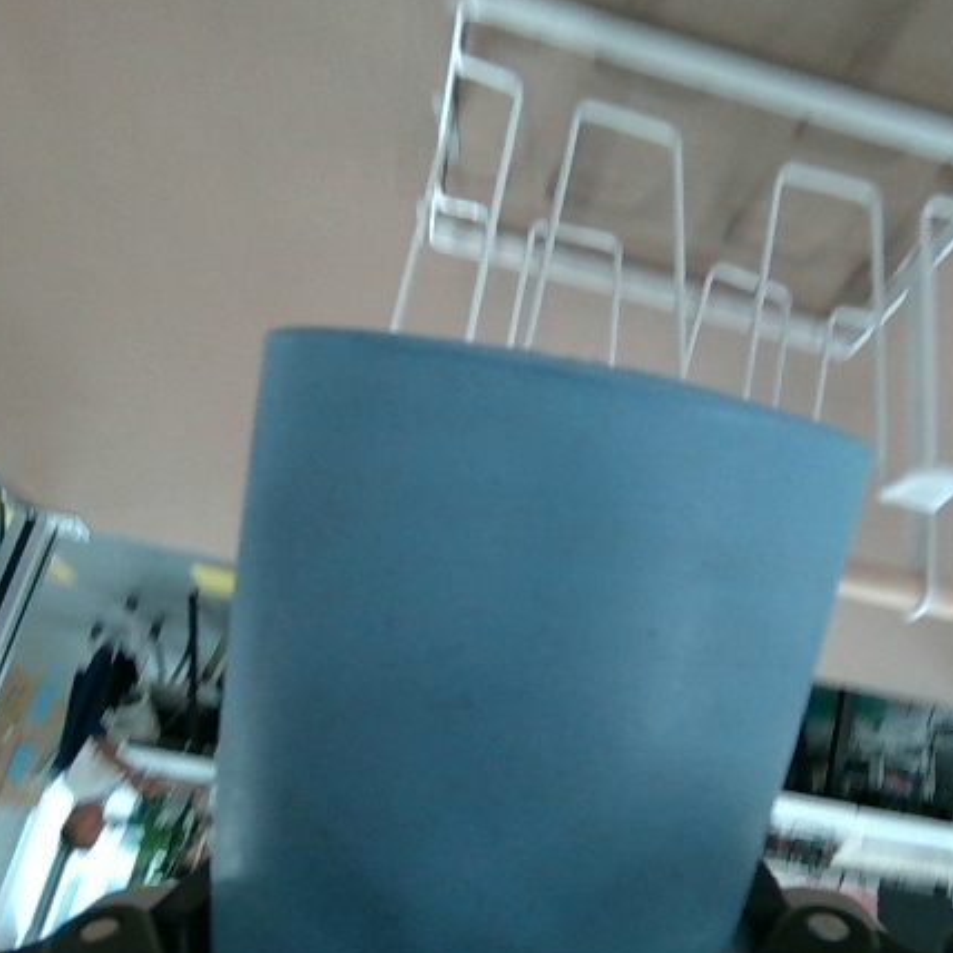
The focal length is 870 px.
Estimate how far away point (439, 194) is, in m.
0.407
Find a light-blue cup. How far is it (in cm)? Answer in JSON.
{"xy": [537, 582], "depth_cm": 8.1}
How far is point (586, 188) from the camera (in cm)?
39.4
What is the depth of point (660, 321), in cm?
47.7
